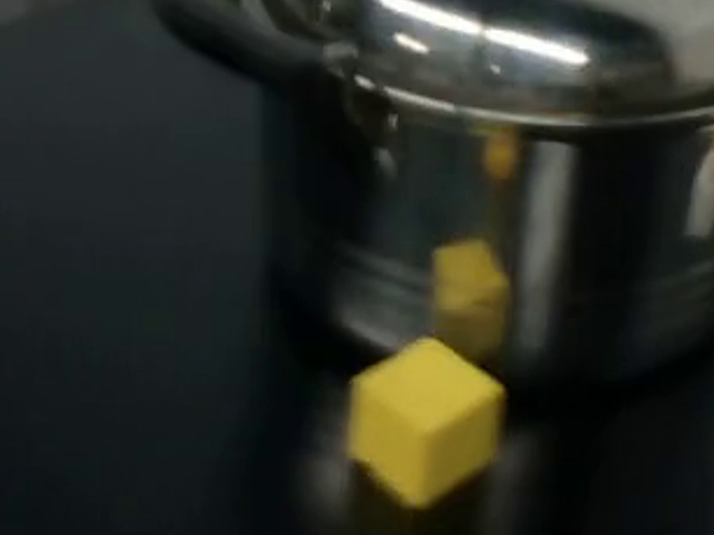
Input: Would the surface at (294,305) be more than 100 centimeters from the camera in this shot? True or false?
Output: False
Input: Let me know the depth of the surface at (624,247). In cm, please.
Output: 44.0 centimeters
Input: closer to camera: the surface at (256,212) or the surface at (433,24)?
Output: The surface at (433,24)
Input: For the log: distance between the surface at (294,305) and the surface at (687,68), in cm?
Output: 17.1 centimeters
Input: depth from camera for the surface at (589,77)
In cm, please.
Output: 40.5 centimeters
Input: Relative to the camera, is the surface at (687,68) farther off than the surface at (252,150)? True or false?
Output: False
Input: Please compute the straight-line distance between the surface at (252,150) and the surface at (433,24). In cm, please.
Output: 17.4 centimeters
